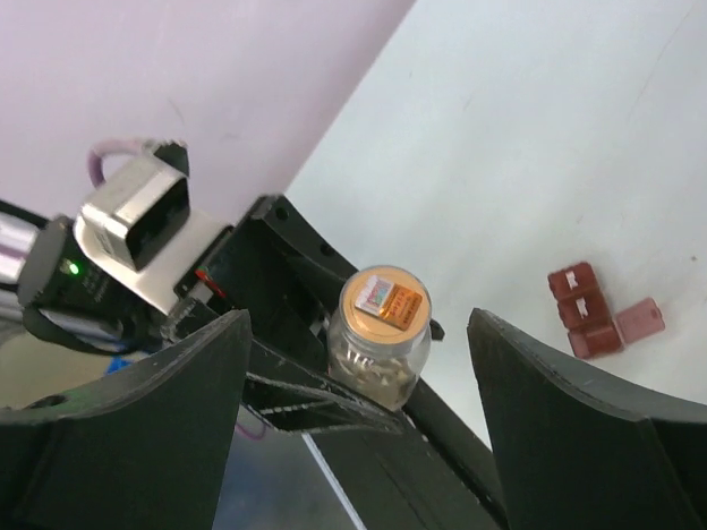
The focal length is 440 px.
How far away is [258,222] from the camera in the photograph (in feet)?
0.801

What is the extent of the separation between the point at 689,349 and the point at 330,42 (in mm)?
680

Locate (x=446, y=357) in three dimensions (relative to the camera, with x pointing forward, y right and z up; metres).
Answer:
(0.487, 0.103, -0.102)

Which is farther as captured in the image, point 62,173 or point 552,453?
point 62,173

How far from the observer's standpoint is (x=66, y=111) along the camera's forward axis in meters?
0.623

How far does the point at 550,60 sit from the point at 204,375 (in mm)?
574

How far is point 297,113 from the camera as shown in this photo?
0.791 meters

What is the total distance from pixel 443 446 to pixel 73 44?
26.91 inches

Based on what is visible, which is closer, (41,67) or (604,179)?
(604,179)

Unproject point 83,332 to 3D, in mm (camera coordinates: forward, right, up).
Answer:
(261, -159, -40)

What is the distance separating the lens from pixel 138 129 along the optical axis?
680mm

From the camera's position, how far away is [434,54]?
0.666 m

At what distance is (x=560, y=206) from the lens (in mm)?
461

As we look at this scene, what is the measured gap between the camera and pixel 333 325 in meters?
0.216

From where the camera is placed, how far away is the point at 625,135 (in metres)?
0.441

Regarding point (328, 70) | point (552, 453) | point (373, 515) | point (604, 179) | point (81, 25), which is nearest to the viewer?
point (552, 453)

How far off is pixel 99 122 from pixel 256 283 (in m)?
0.558

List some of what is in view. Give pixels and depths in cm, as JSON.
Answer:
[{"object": "containers", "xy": [581, 313], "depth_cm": 39.1}]
